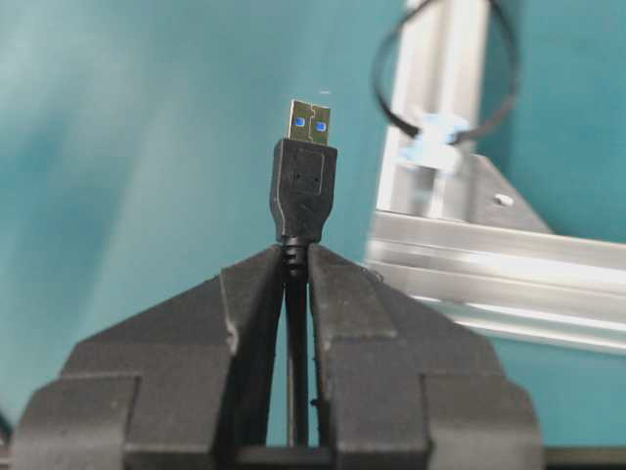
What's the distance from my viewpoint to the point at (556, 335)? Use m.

around 0.21m

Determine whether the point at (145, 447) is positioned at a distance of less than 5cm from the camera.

no

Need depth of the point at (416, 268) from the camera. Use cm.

around 21cm

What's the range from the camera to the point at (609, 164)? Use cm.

around 25cm

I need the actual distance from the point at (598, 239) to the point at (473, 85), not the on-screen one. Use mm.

around 74mm

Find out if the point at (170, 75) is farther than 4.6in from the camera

yes

